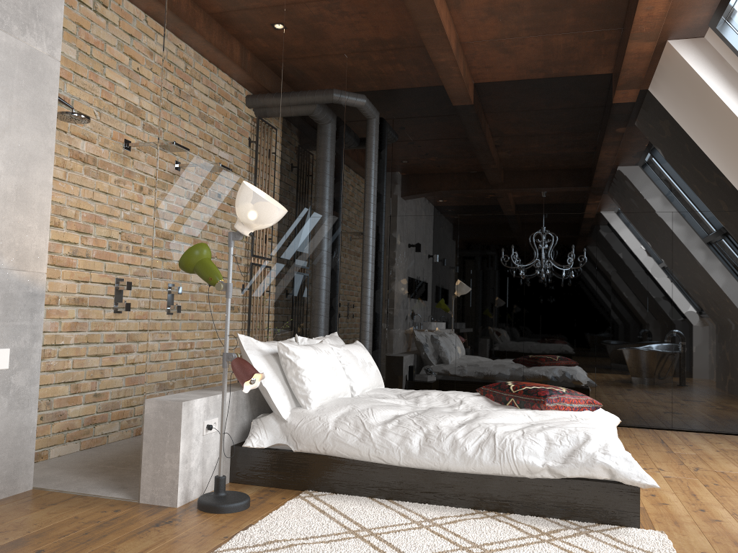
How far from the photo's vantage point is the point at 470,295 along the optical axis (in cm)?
640

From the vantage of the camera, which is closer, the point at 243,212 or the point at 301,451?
the point at 243,212

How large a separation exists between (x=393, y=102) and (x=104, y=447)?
14.4ft

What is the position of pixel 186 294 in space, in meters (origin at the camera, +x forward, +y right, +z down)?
(3.44, -0.98, 0.10)

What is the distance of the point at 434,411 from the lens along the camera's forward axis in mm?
3588

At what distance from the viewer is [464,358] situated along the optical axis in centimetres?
637

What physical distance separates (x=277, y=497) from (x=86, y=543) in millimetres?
974

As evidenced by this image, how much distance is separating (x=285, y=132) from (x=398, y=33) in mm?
1563

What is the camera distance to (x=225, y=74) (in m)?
3.82

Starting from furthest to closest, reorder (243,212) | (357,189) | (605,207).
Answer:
1. (357,189)
2. (605,207)
3. (243,212)

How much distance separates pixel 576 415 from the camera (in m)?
3.66

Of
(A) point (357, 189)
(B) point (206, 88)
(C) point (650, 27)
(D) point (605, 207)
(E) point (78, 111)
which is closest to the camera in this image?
(B) point (206, 88)

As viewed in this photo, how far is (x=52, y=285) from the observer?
3921mm

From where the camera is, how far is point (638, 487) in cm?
292

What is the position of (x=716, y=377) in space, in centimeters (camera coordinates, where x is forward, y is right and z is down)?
(573, 311, 91)

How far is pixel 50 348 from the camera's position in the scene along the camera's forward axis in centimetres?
391

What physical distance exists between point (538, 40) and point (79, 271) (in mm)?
4132

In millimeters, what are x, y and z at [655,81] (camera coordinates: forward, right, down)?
(5790, 2595, -1766)

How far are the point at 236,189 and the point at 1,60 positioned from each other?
139 centimetres

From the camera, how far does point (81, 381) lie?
4182 mm

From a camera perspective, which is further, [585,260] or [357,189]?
[357,189]

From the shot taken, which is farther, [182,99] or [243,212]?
[182,99]

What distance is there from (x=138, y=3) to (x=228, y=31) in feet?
4.04
